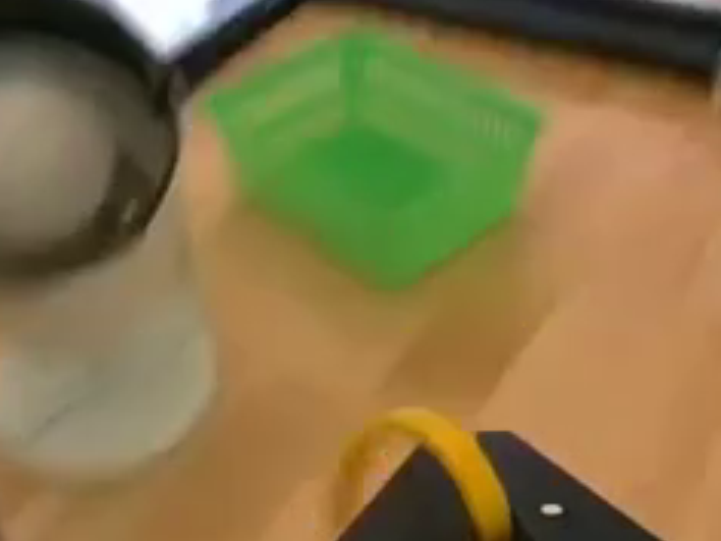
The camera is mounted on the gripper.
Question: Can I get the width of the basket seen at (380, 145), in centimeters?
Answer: Probably around 16 cm.

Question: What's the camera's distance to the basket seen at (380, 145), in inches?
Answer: Depth: 22 in.

